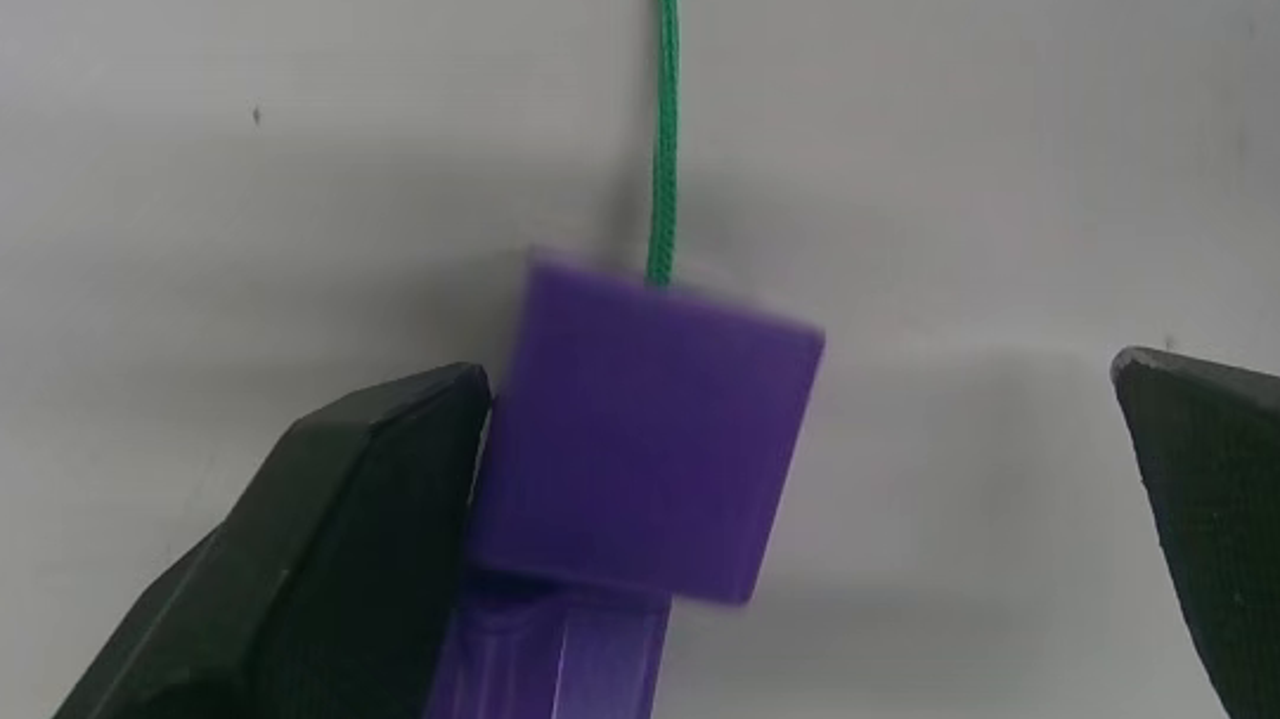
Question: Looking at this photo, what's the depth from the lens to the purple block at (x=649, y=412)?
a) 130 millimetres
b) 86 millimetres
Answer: b)

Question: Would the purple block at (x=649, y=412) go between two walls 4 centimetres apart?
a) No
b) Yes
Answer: b)

